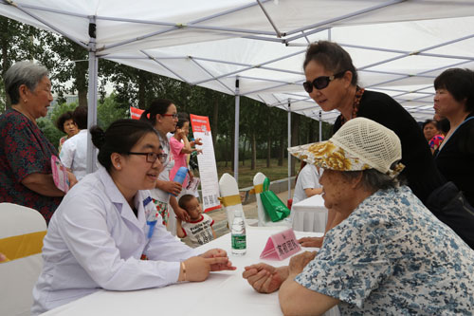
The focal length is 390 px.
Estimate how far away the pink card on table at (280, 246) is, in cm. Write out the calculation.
Edge pixels: (259, 257), (297, 239)
Physical span ≈ 22.2 cm
Span in the image = √((297 − 259)² + (257 − 239)²) = 42 px
Depth = focal length × physical span ÷ span in the image = 390 × 22.2 ÷ 42 = 206.1 cm
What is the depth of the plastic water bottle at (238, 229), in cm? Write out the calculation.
Edge pixels: (237, 209), (239, 255)
Physical span ≈ 25.3 cm
Span in the image = √((239 − 237)² + (255 − 209)²) = 46 px
Depth = focal length × physical span ÷ span in the image = 390 × 25.3 ÷ 46 = 214.5 cm
